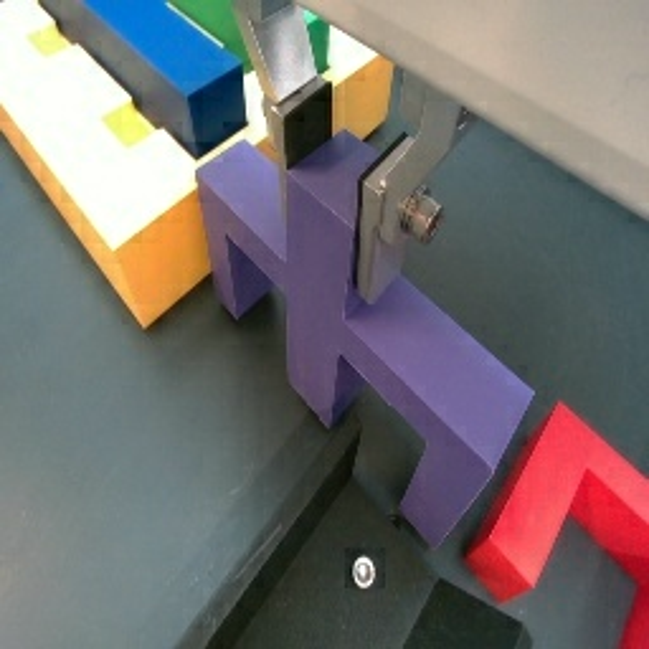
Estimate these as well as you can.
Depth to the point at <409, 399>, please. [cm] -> 14.3 cm
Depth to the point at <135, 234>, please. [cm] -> 19.1 cm
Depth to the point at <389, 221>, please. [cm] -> 11.7 cm
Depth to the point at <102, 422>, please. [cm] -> 20.4 cm
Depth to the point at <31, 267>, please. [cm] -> 24.9 cm
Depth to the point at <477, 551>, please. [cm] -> 16.9 cm
